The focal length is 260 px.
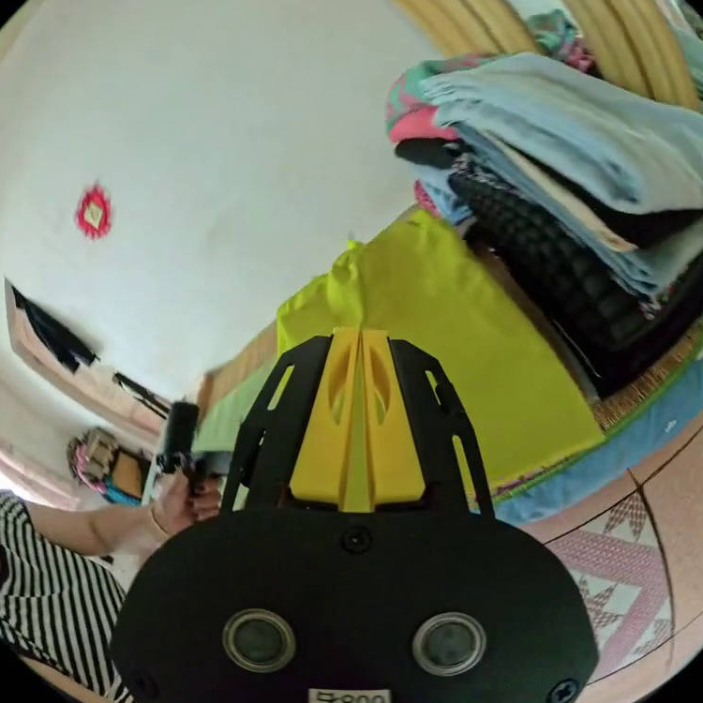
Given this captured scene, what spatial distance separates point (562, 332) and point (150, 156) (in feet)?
5.38

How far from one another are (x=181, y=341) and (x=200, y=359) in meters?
0.20

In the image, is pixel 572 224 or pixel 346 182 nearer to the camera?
pixel 572 224

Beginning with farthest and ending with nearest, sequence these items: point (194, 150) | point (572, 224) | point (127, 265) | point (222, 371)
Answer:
point (222, 371)
point (127, 265)
point (194, 150)
point (572, 224)

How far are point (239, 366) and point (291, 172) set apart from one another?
1205 millimetres

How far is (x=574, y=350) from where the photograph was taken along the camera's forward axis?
13.95 inches

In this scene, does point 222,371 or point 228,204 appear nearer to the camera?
point 228,204

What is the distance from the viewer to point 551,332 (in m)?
0.40

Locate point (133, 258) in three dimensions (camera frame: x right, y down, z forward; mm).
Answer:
(-1266, -525, 1152)

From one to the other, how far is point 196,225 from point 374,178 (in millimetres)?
907

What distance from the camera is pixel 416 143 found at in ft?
2.18

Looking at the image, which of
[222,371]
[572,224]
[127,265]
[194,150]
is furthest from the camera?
[222,371]

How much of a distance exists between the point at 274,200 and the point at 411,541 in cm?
131.6

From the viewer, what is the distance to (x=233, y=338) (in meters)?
1.66

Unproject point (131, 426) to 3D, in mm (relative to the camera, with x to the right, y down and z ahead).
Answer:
(-2937, 1029, 2720)

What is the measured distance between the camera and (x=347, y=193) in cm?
107.9

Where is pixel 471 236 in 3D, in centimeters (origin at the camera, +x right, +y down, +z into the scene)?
(29.7, -28.0, 57.1)

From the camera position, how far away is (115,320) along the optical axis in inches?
56.10

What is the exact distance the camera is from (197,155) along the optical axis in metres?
0.86

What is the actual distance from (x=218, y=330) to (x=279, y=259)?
67.4 centimetres

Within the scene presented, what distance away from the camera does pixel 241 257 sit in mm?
1263

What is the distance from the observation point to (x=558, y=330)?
0.39 metres

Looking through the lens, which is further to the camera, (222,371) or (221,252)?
(222,371)
